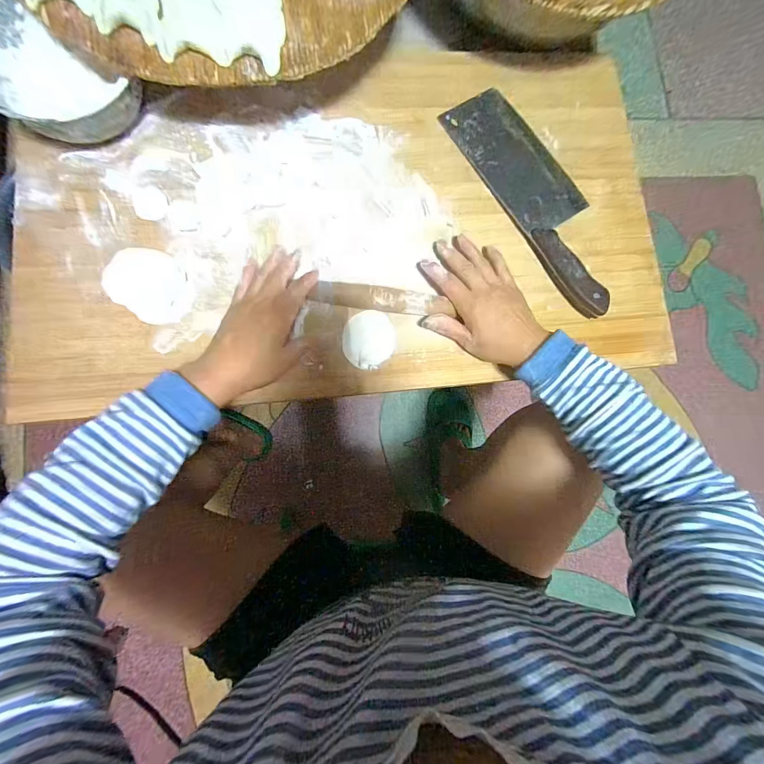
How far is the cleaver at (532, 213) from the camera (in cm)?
43.5
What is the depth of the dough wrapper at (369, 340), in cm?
39.8
